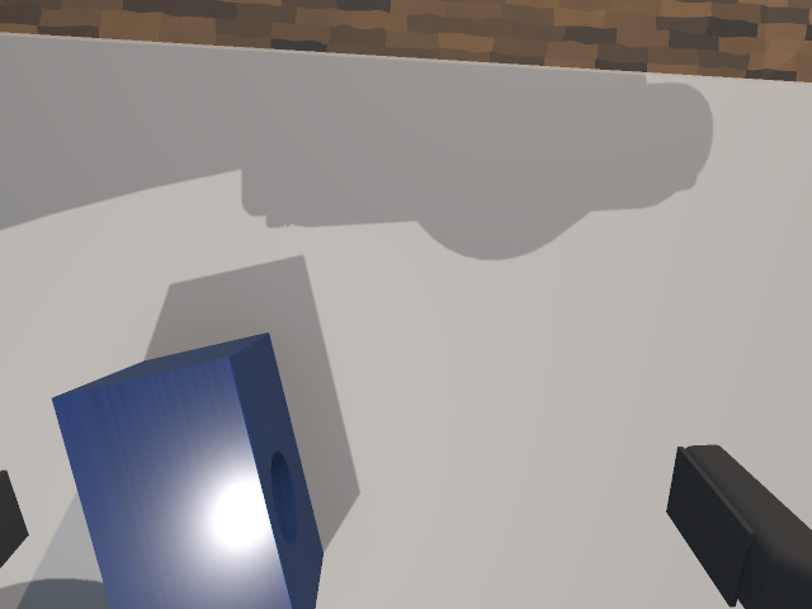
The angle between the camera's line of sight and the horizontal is 84 degrees.
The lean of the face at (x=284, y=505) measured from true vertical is 59 degrees.
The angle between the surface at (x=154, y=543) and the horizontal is 0 degrees.
